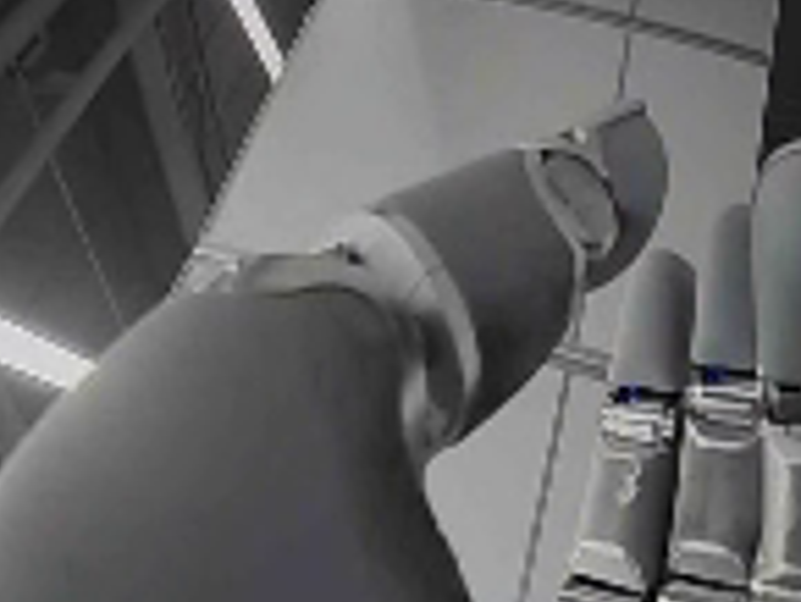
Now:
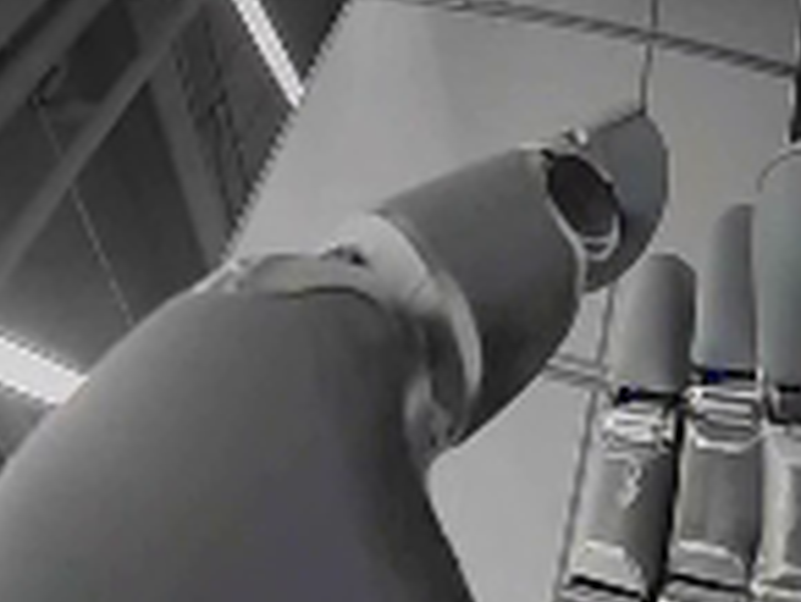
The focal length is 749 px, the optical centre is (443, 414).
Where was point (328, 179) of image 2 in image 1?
[307, 152]
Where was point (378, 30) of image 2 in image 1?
[360, 7]
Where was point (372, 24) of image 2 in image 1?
[354, 1]
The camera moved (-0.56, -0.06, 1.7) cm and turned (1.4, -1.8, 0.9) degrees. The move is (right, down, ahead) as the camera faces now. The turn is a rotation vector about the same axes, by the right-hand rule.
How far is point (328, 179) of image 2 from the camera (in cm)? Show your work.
Same point in image 1: (307, 152)
Lens distortion: too large to triangulate
Estimated depth ≈ 170.3 cm
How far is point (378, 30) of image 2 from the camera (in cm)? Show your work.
Same point in image 1: (360, 7)
Lens distortion: too large to triangulate
Estimated depth ≈ 193.6 cm
